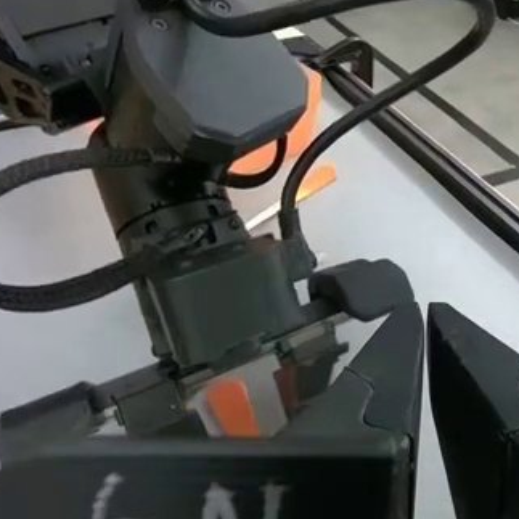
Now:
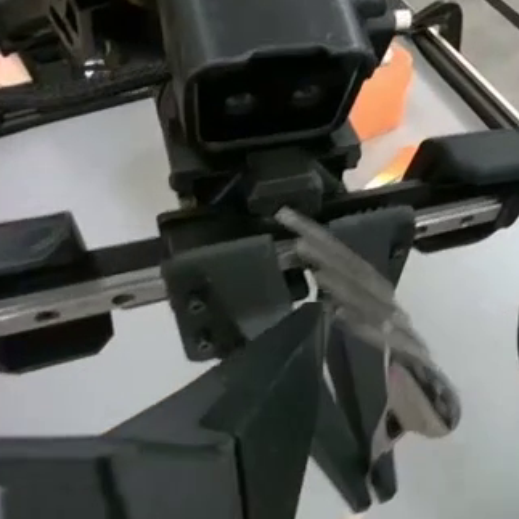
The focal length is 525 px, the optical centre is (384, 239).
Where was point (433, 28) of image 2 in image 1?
[344, 65]
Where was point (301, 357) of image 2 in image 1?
on the gripper
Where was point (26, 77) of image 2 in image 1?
out of view
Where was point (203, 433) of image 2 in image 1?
on the gripper
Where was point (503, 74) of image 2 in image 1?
hidden
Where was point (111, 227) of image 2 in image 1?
out of view
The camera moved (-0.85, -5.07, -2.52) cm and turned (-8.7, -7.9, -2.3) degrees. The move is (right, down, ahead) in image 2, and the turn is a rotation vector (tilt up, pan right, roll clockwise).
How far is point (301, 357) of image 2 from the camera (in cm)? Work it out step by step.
Same point in image 1: it moves with the camera, so can't triangulate
Depth: about 8.3 cm
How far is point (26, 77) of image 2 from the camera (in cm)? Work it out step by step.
Same point in image 1: out of view, so can't triangulate
Depth: about 55.9 cm
